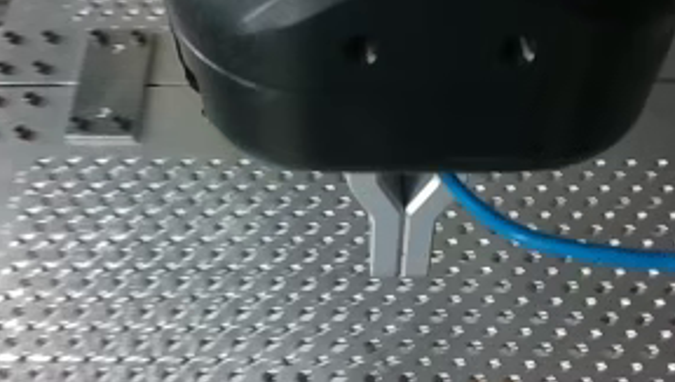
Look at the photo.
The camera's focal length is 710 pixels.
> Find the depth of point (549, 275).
Roughly 43.9cm.
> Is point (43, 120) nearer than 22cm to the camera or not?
No.
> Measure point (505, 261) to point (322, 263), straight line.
Roughly 11.5cm.
